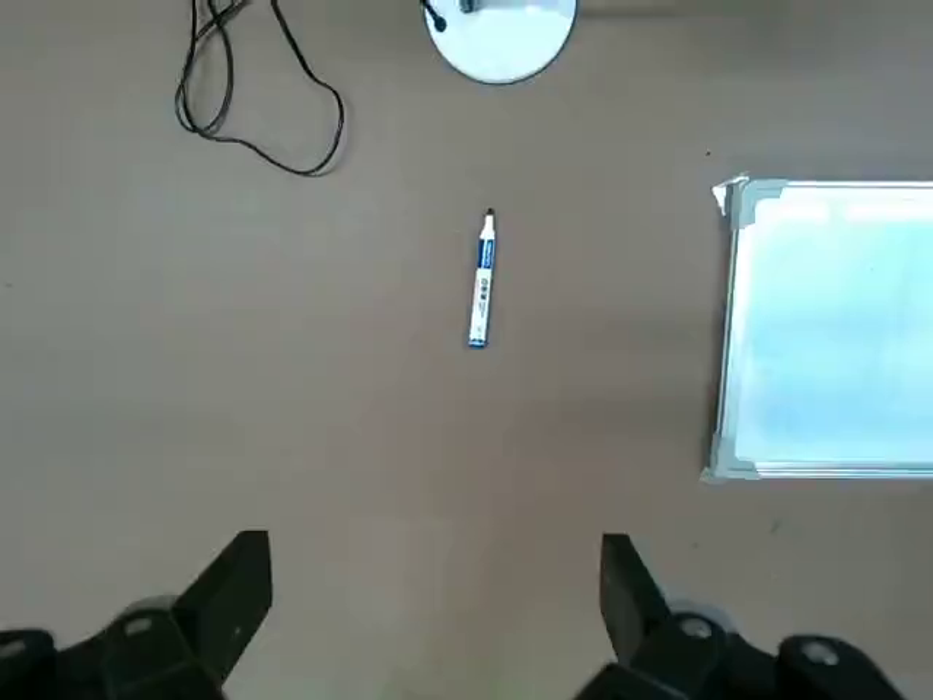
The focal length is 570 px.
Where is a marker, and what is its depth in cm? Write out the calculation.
Location: (487, 236)
Endpoints: (476, 348), (490, 208)
Size in pixels = sqrt((490 - 476)**2 + (348 - 208)**2) = 141 px
True size ~ 13.7 cm
Distance = focal length * true size / size in pixels = 570 * 13.7 / 141 = 55.4 cm
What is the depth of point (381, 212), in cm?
55.7
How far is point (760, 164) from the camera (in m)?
0.54
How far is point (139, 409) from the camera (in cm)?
59.5
